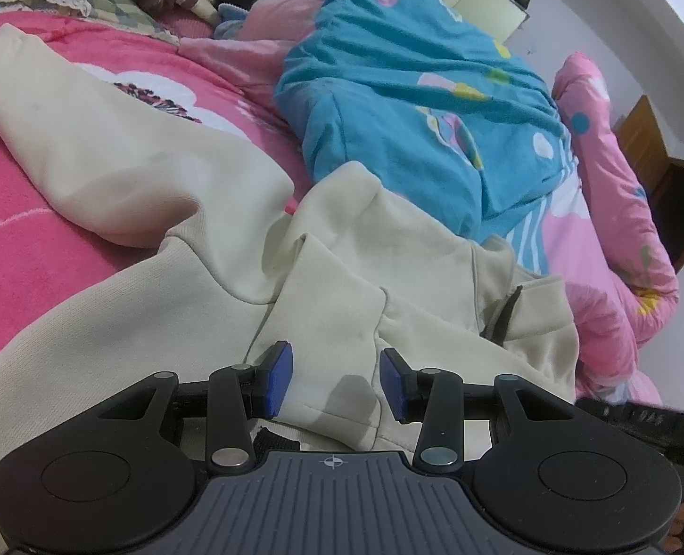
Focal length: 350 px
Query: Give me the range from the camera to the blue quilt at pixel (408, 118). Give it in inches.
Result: 14.5 in
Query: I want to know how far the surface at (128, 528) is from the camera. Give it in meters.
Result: 0.039 m
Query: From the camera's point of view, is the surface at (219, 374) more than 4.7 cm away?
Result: yes
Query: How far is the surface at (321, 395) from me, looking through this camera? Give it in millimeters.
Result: 154 mm
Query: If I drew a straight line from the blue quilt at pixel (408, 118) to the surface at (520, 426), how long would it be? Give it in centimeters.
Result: 36.9 cm
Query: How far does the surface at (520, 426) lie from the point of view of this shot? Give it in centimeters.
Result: 7.1 cm
